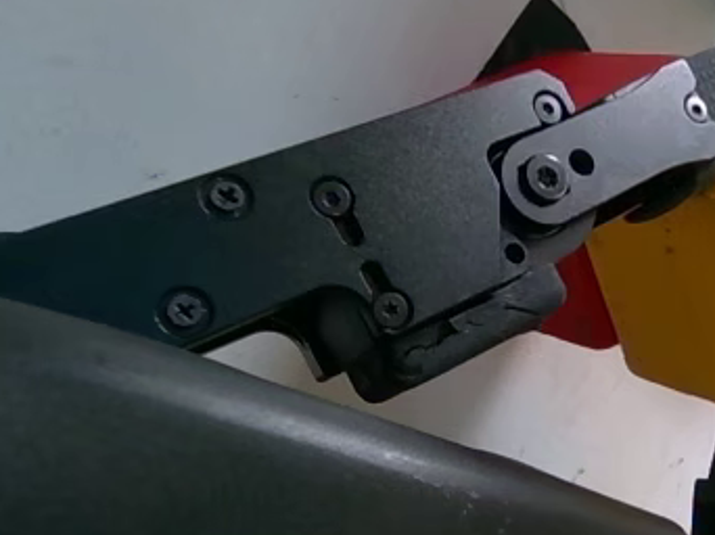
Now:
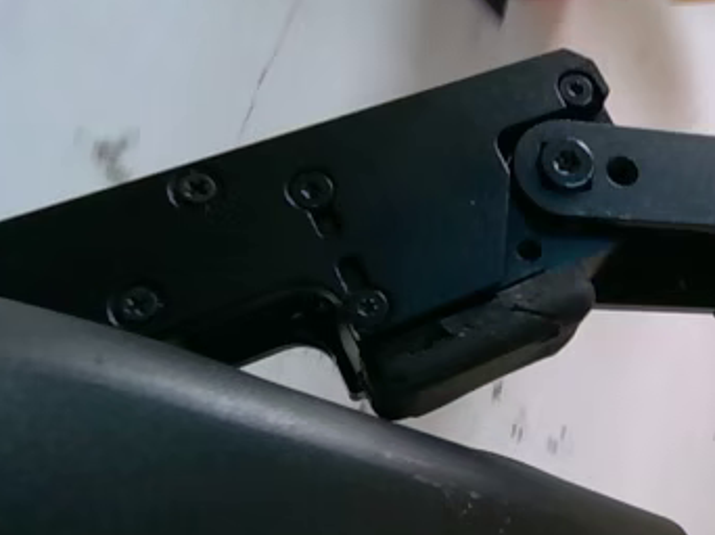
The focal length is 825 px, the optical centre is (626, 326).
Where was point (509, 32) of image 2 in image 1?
hidden
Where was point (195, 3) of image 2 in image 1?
out of view
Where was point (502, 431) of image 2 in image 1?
out of view
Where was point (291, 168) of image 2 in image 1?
on the gripper
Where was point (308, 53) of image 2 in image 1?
hidden
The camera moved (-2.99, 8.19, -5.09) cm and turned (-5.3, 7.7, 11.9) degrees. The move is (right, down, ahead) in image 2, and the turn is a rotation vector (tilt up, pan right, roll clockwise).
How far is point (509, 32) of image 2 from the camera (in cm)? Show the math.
Same point in image 1: hidden, so can't triangulate
Depth by eye: about 24.7 cm
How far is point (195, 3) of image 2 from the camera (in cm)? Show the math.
Same point in image 1: out of view, so can't triangulate
Depth by eye: about 16.0 cm
